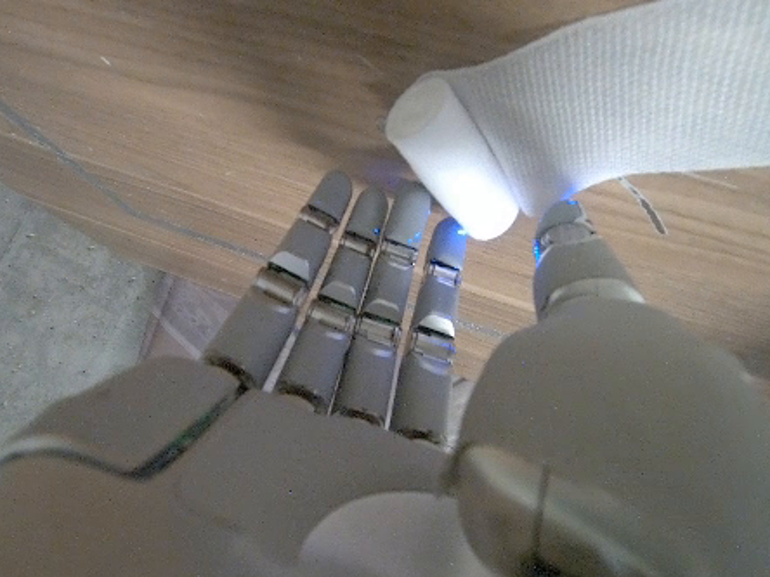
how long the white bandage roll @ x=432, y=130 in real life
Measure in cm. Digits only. 5.6
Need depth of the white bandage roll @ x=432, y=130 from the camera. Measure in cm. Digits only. 11.6
